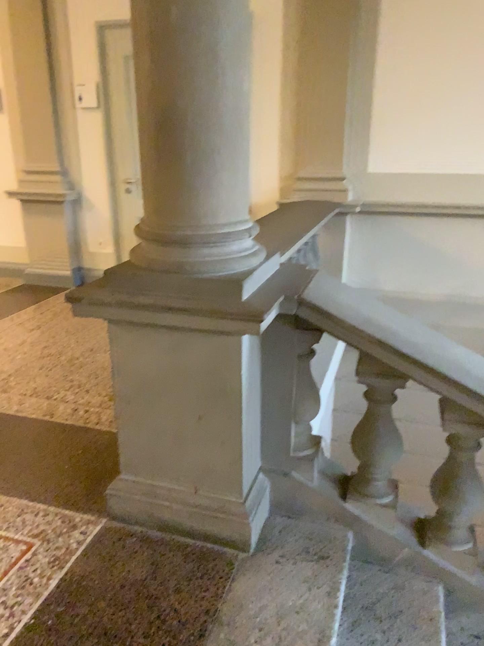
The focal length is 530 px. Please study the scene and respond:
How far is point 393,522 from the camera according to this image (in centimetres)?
203

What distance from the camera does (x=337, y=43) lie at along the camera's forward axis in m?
3.88

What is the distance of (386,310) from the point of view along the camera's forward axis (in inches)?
74.2

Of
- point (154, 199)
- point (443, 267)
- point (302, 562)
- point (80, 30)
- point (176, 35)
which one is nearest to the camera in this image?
point (176, 35)

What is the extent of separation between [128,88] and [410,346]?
3723 mm

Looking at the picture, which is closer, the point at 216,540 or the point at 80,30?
the point at 216,540

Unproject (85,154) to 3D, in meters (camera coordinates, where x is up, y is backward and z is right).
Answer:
(1.45, -4.78, -1.39)

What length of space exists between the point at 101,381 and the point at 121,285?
5.24 ft

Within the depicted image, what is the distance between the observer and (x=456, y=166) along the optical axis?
13.0ft

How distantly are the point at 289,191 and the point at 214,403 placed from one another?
2.86 m

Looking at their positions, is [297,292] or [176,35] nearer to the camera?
[176,35]

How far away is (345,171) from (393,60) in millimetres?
831

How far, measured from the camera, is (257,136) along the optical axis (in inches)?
166

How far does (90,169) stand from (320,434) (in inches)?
140

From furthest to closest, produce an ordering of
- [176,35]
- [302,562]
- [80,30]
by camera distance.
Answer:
[80,30]
[302,562]
[176,35]

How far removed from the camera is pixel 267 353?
1881mm

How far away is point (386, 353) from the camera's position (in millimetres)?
1714

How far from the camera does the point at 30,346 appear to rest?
144 inches

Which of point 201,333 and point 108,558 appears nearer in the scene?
point 201,333

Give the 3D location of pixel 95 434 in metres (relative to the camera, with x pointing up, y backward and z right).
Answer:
(-0.57, -2.60, -0.71)

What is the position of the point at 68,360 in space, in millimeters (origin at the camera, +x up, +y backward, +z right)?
(-287, -3414, -1104)

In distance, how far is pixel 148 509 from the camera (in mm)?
1934

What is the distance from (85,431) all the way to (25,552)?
30.9 inches
